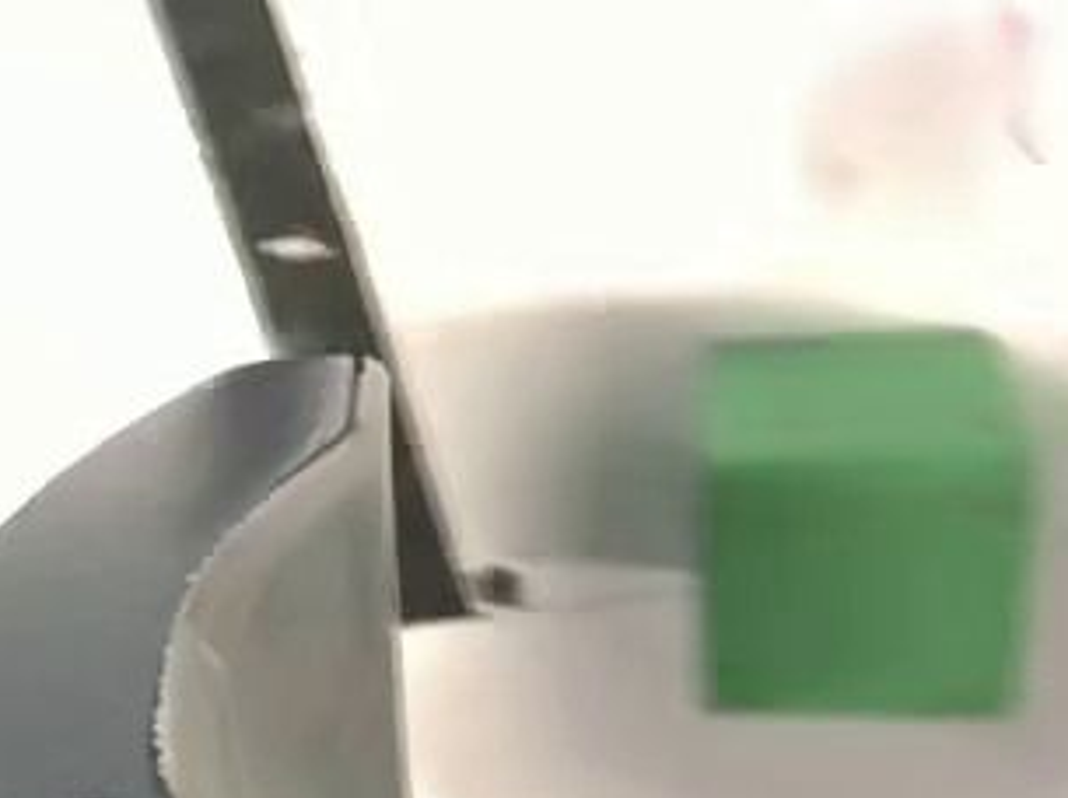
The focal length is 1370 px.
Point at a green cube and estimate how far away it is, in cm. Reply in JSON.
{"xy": [866, 484], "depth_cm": 16.5}
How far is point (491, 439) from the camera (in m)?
0.217
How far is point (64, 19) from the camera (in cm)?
20.0
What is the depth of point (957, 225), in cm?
18.6
